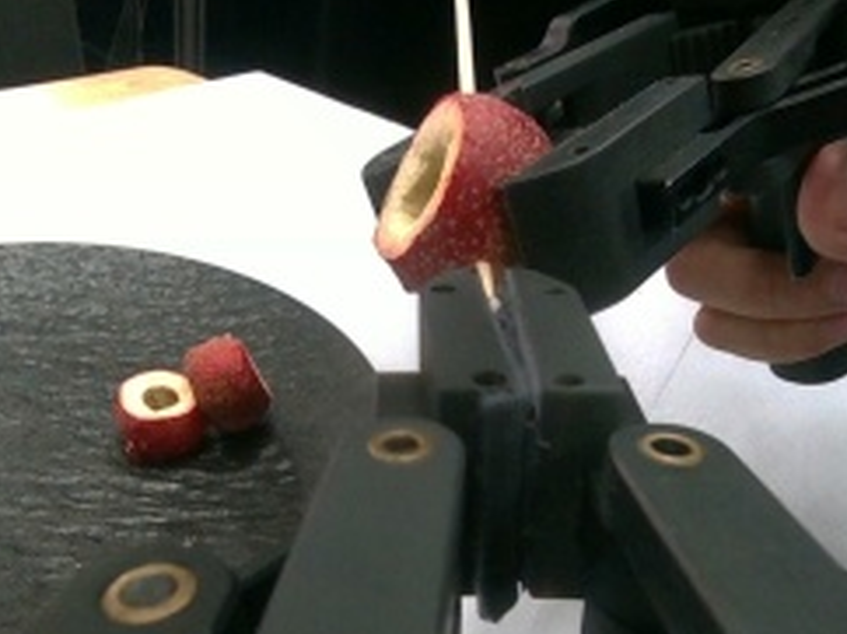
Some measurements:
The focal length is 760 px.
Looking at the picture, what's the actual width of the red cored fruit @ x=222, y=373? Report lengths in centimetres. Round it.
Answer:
2 centimetres
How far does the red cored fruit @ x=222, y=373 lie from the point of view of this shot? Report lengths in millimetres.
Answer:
231 millimetres
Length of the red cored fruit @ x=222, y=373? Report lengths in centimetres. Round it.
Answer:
3 centimetres
